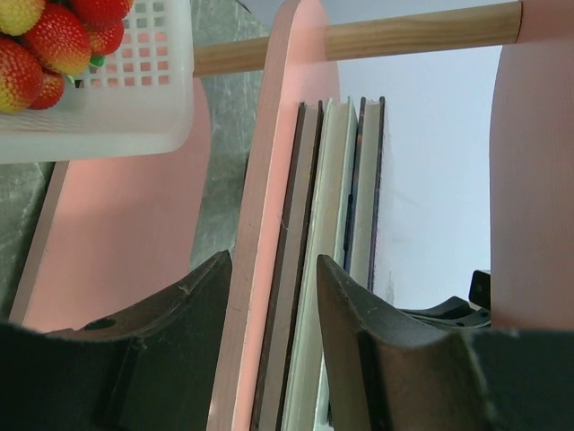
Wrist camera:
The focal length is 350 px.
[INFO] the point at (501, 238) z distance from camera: 11 in
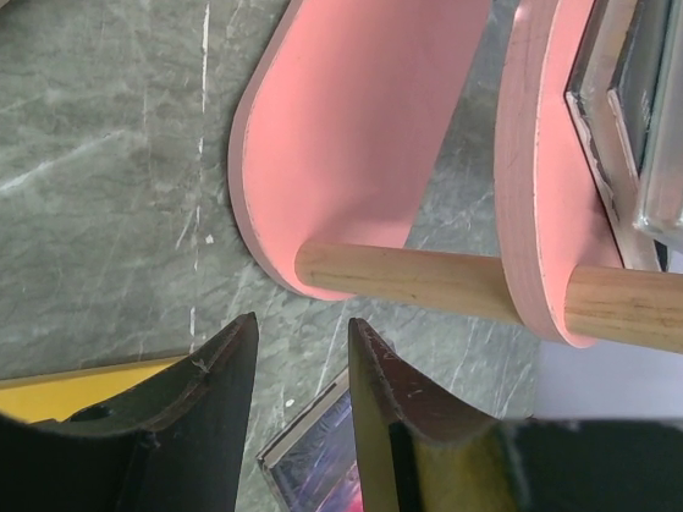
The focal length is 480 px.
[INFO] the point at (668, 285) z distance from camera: 7 in
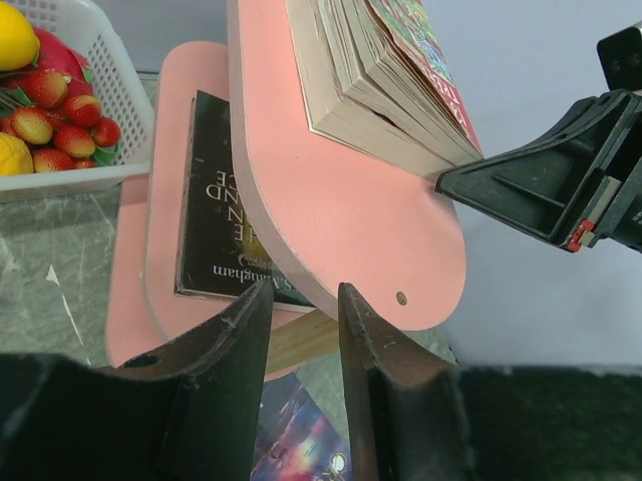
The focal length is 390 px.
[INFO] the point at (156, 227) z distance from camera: 13 in
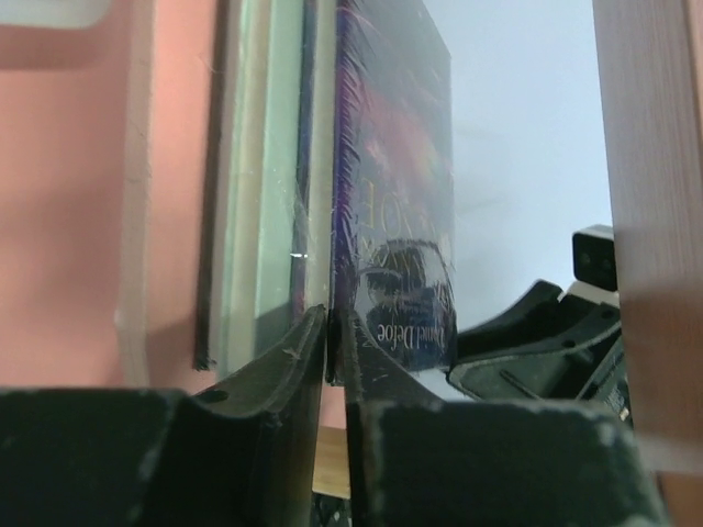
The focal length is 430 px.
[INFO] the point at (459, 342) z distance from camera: 11 in
